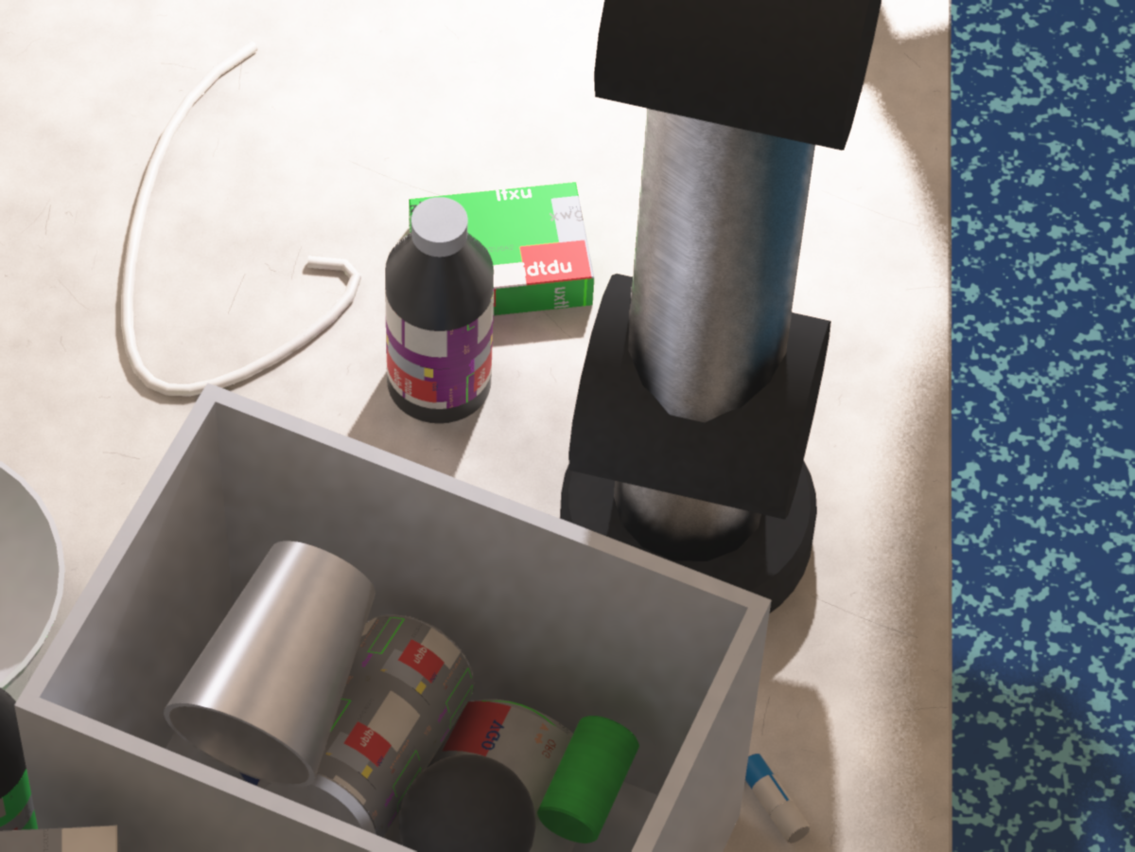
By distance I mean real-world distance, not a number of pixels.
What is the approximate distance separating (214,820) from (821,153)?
65.9cm

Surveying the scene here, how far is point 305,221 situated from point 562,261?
0.159 meters

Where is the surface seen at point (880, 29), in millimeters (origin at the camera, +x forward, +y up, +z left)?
(2263, 240, -190)

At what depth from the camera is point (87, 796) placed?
1.783 m

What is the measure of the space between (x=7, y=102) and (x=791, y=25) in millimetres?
709

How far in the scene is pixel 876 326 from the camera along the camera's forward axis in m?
2.140

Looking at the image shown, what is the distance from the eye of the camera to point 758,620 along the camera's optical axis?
177.3 cm

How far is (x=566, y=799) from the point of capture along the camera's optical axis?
6.059 ft

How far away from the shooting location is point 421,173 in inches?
86.27

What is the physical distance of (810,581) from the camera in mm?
2044

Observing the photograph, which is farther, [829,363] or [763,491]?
[829,363]

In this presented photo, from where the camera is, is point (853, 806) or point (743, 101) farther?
point (853, 806)

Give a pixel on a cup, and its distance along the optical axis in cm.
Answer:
[276, 666], 175.8 cm

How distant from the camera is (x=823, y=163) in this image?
2205 mm

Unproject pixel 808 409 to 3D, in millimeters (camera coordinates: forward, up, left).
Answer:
(1916, 9, -124)

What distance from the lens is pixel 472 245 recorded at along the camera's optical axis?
2.006 metres

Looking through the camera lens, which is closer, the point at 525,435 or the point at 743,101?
the point at 743,101

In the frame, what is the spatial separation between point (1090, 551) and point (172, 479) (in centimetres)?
130.2
